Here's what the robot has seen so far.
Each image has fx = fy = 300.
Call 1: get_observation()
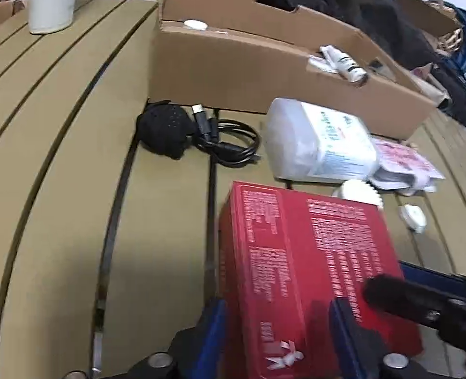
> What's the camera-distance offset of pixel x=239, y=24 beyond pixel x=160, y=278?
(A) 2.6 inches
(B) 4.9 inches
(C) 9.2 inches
(C)
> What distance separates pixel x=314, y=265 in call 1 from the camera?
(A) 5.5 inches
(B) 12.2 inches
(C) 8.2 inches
(A)
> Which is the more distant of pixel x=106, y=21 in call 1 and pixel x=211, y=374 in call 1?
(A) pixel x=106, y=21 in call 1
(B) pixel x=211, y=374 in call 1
(A)
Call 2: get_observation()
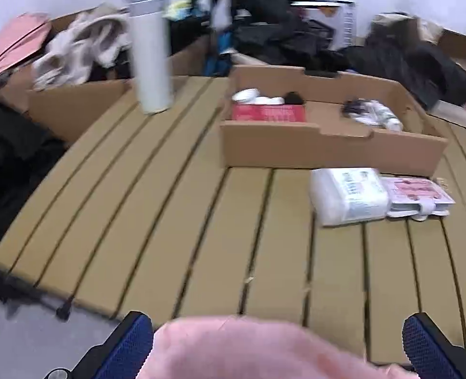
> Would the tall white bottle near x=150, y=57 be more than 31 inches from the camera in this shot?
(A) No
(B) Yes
(A)
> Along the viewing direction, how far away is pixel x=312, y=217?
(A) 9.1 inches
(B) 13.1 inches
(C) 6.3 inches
(B)
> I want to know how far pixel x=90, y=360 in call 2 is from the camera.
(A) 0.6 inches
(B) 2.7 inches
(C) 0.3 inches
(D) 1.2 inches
(B)
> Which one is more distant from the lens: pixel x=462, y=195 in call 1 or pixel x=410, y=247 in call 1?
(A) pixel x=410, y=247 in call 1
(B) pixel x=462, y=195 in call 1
(B)
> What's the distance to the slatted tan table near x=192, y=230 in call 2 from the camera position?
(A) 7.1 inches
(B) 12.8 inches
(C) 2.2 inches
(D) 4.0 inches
(B)
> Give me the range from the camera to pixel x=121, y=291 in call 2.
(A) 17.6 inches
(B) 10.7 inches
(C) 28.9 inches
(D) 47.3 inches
(B)
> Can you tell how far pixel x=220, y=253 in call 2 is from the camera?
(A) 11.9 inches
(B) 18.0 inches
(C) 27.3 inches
(A)
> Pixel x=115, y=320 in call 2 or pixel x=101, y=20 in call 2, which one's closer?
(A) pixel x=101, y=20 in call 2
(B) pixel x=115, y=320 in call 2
(B)
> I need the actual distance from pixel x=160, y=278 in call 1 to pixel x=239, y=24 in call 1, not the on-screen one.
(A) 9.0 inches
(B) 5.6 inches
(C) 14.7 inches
(C)
